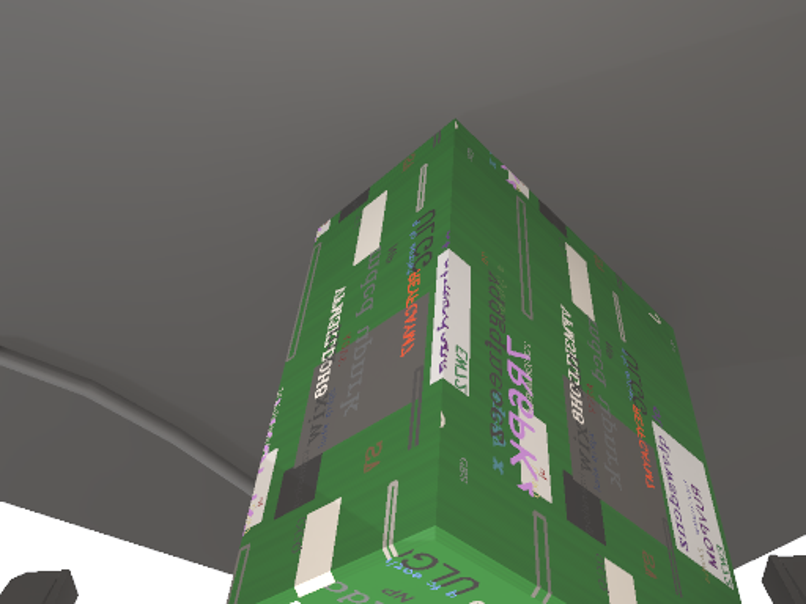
Q1. How deep is the point at (120, 208) relative to the fingertips, in the gripper's pointing direction? Use cm.
A1. about 5.2cm

Q2. Under 2cm from my fingertips to the box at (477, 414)? Write 1 for yes and 0 for no.
A2. 0

Q3. gripper axis vs the point at (120, 208): inside 2.9cm? Write 1 for yes and 0 for no.
A3. 0

Q4. Can you see if the point at (572, 77) is left of the fingertips? Write 1 for yes and 0 for no.
A4. 0

Q5. Must the end effector translate rightward to align with the point at (683, 5)? Write 1 for yes and 0 for no.
A5. 1

Q6. Work out whether, in its camera frame, the gripper shifts up or down to point straight at the point at (572, 77).
A6. up

